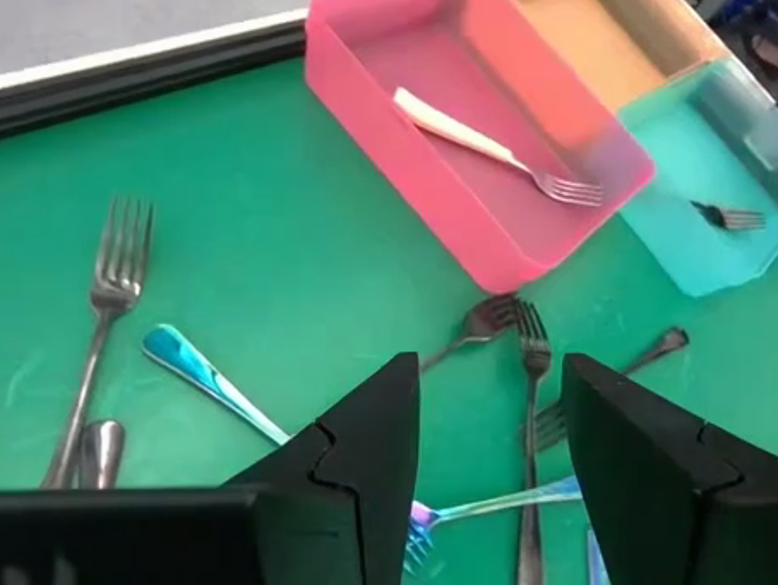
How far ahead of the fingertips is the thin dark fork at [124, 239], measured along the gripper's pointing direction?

8.4 inches

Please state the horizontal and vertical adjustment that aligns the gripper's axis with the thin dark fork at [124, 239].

Left by 7.7 inches; down by 1.2 inches

